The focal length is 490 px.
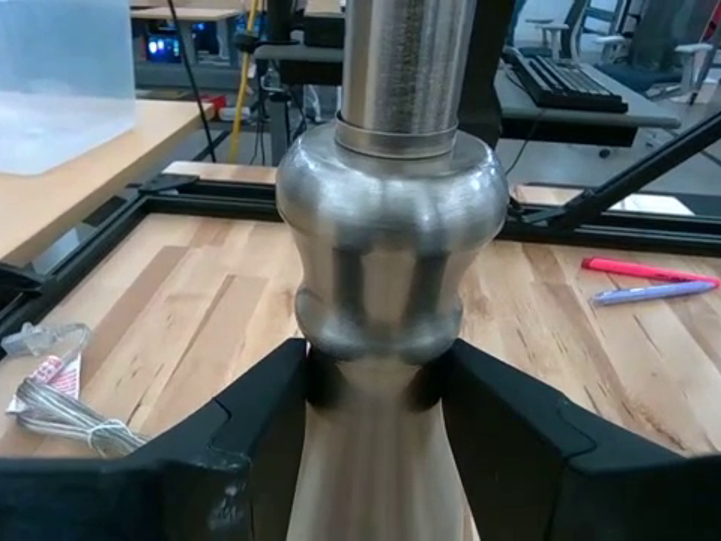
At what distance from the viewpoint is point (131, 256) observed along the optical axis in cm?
52.0

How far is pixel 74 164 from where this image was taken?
2.304 feet

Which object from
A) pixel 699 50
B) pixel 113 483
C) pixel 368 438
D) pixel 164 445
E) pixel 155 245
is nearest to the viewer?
pixel 113 483

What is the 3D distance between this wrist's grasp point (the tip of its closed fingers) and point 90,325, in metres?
0.391

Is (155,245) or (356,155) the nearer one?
(356,155)

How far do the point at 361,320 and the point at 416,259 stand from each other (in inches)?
0.62

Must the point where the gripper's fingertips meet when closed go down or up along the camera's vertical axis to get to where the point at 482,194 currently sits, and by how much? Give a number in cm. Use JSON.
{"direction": "up", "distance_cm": 3.2}

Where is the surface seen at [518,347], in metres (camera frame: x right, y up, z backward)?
(0.138, -0.068, -0.431)

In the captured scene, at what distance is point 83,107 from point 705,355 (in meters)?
0.851

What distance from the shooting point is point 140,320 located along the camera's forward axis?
1.402 feet

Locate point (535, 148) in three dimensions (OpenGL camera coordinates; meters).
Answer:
(0.346, 0.243, -0.984)

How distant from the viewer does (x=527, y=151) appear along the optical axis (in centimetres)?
98.6

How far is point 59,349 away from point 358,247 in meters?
0.390

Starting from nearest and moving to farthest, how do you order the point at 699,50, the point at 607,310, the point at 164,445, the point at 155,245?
the point at 164,445 < the point at 607,310 < the point at 155,245 < the point at 699,50

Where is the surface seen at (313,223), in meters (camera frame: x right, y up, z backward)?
(-0.007, 0.007, -0.075)

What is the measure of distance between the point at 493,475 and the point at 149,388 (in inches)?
13.35

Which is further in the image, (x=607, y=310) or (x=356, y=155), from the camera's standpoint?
(x=607, y=310)

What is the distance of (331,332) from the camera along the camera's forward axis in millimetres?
84

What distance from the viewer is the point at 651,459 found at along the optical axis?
2.32 inches

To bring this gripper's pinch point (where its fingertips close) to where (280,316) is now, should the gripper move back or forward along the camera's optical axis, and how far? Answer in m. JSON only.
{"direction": "forward", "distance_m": 0.337}

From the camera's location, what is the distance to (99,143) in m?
0.775

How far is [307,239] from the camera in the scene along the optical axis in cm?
7.8

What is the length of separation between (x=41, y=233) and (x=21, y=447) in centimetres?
31.1

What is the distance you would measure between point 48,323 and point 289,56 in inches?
27.80

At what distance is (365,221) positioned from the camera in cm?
7.1

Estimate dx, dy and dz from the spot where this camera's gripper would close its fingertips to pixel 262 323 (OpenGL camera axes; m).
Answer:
(-0.094, -0.028, -0.326)

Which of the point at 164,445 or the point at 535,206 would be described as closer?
the point at 164,445
